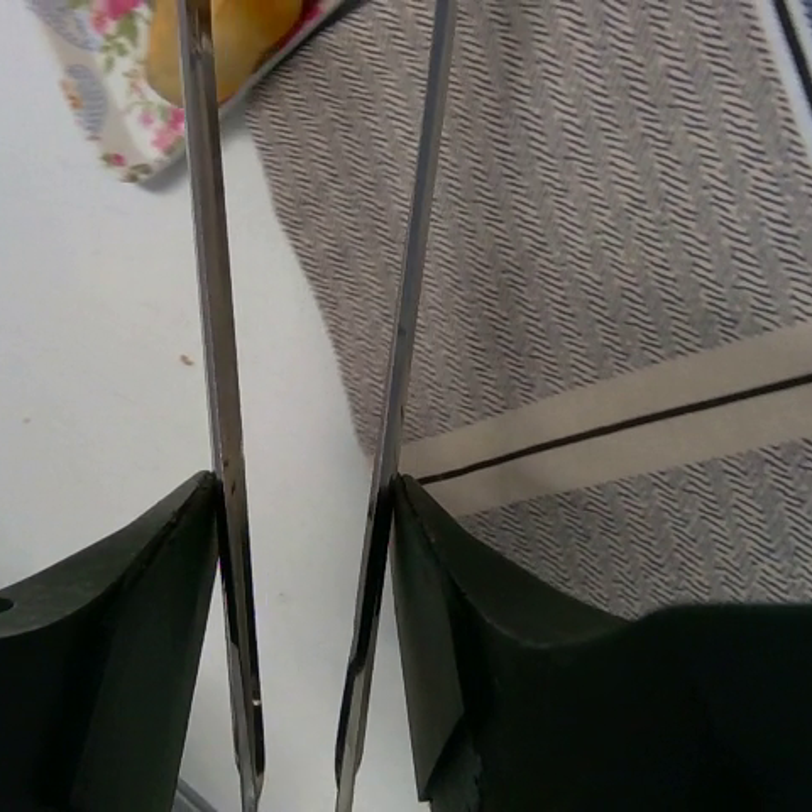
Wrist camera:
Prompt: How far forward must the end effector still travel before its fingertips draw level with the floral tray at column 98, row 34?
[A] 651 millimeters [B] 202 millimeters [C] 441 millimeters [D] 298 millimeters
Response: [B] 202 millimeters

Prompt: Does the floral tray appear on the left or right relative to the tool tip?
[A] left [B] right
Response: [A] left

